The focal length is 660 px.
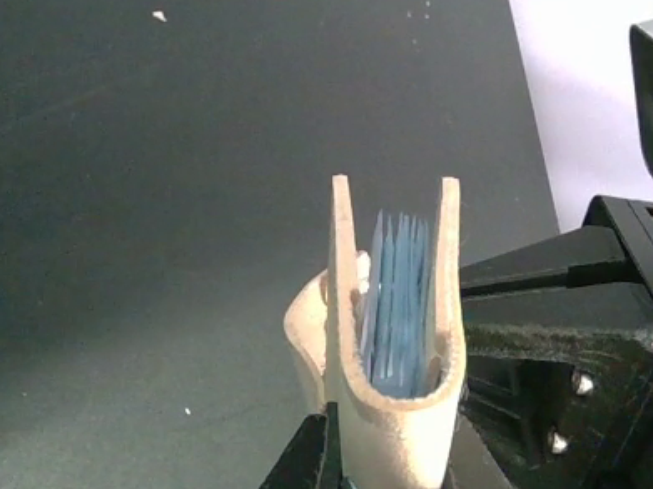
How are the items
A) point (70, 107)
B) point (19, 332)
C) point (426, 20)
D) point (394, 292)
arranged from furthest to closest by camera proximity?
1. point (426, 20)
2. point (70, 107)
3. point (19, 332)
4. point (394, 292)

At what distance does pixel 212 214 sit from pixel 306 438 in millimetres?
213

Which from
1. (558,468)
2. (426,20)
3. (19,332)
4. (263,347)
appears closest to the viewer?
(558,468)

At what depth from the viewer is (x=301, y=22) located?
0.36m

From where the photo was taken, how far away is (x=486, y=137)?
0.56m

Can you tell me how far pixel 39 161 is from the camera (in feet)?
0.74

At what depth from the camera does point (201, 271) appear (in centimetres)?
27.5

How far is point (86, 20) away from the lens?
0.811ft

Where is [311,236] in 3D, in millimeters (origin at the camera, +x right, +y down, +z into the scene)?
(-7, -5, 339)

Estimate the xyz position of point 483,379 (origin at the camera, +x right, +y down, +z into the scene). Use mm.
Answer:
(46, 40, 192)

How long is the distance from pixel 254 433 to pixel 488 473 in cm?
22.8

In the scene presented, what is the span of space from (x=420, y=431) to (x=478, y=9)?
590 mm

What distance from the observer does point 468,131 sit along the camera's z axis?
1.734 ft

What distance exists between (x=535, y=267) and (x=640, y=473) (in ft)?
0.19

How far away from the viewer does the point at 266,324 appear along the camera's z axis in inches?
11.90

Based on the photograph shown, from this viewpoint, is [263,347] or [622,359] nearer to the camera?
[622,359]

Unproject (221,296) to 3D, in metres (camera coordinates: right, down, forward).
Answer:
(-0.044, 0.022, 0.283)

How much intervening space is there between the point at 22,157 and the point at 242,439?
0.14 metres

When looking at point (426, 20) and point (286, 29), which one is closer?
point (286, 29)

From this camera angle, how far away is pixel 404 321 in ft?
0.29

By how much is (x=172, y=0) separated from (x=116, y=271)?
12.1 centimetres

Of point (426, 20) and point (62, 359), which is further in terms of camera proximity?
point (426, 20)

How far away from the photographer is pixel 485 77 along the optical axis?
575 mm
